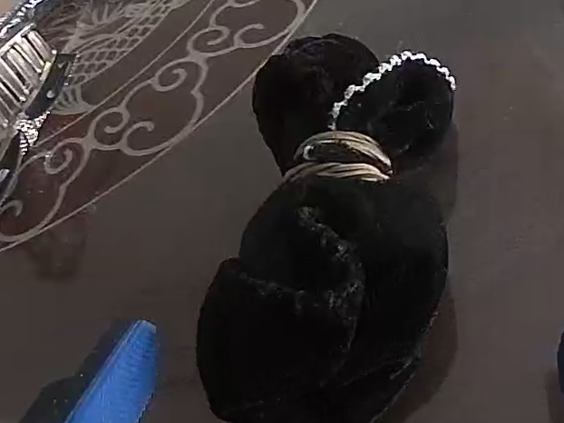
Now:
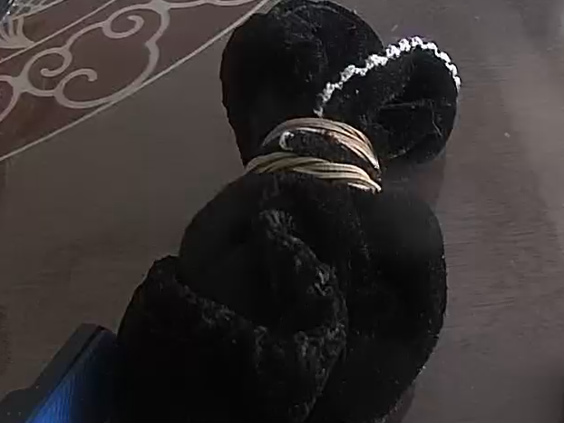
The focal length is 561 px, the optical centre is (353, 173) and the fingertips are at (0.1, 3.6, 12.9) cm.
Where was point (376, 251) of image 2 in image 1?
[386, 226]
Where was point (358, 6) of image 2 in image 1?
[361, 30]
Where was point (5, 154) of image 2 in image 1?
[85, 203]
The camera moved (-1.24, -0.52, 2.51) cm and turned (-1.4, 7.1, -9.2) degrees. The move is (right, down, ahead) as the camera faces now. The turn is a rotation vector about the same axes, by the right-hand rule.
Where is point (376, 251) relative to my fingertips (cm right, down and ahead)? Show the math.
Match in image 1: (386, 226)
Lens distortion: small
Without the rotation = (386, 226) rotated by (1.4, -7.1, 9.2) degrees = (309, 211)
Disparity in x = 309 - 376 = -67 px
Pixels from centre = 309 - 353 = -44 px
Depth = (focal length × move right - pixels from centre × move ahead) / disparity = (561 × (-1.24) - (-44) × 2.51) / (-67) = (-695.64 - (-110.44)) / (-67) = -585.2 / (-67) = 8.7 cm
Right of the camera = (x - centre x) × depth / focal length = (376 - 353) × 8.7 / 561 = 0.4 cm
Down from the camera = (y - centre y) × depth / focal length = (251 - 173) × 8.7 / 561 = 1.2 cm
From the fingertips = (right, down, depth) - fingertips = (0.4, 1.2, 8.7) - (0.1, 3.6, 12.9) = (0.3, -2.4, -4.2) cm
Between the fingers? no
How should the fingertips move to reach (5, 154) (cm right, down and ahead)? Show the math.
Match in image 1: (85, 203)
Lens distortion: too large to triangulate
Estimated depth ≈ 14.4 cm
Right of the camera ≈ -10.4 cm
Down from the camera ≈ -0.6 cm
From the fingertips = (right, down, depth) - fingertips = (-10.4, -0.6, 14.4) - (0.1, 3.6, 12.9) = (-10.5, -4.2, 1.5) cm
Between the fingers? no
